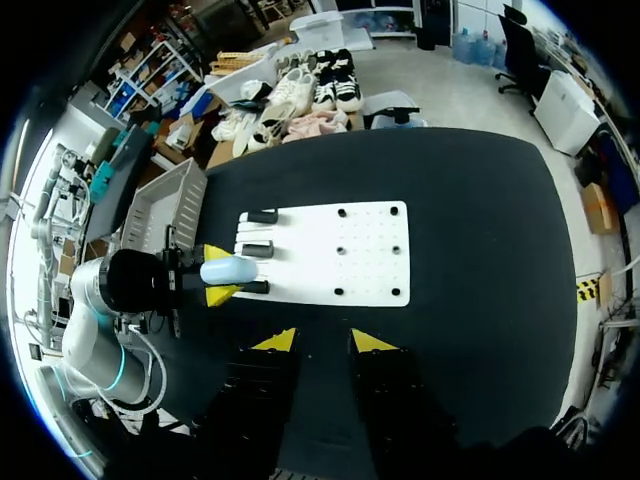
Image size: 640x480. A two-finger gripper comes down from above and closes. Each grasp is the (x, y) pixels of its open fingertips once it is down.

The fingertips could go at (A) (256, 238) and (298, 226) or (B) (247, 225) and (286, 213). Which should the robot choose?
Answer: B

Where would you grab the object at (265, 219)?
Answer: [[264, 230], [267, 208]]

